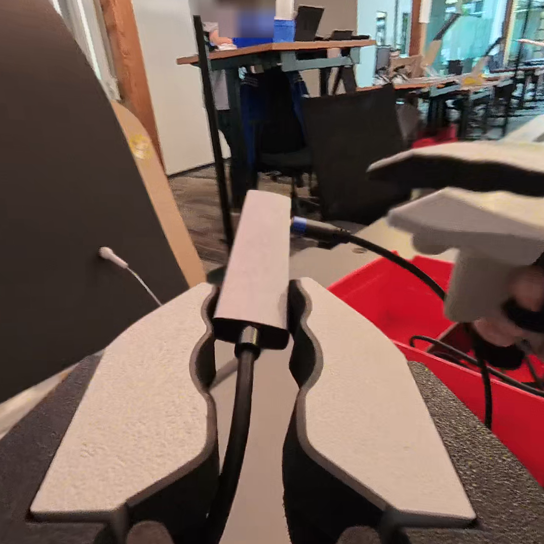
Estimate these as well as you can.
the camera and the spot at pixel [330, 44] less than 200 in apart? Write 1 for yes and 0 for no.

1

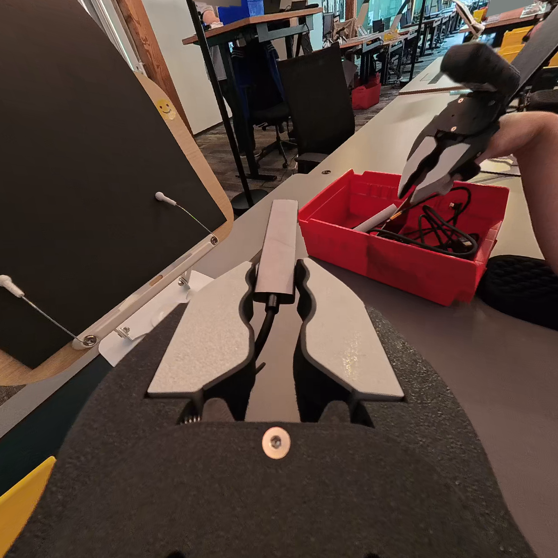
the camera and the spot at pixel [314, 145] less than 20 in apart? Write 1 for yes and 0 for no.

0

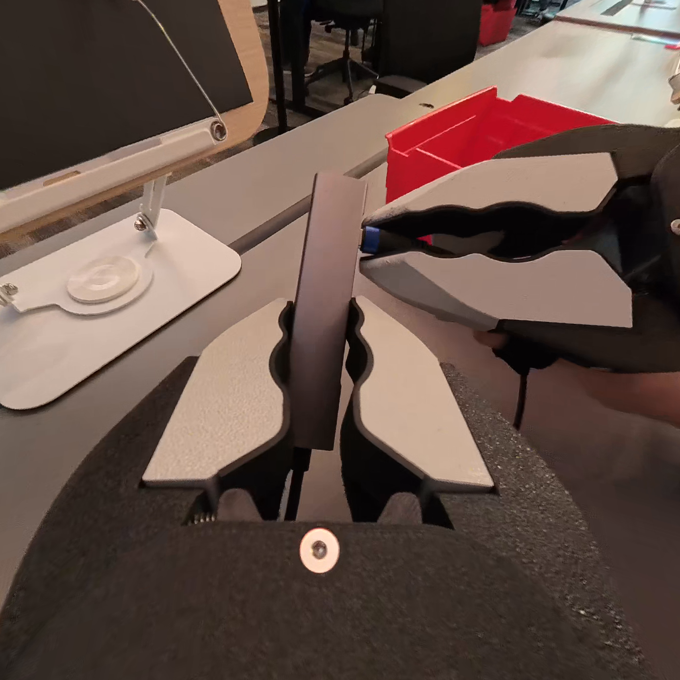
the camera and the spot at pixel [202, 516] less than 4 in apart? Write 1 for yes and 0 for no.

1

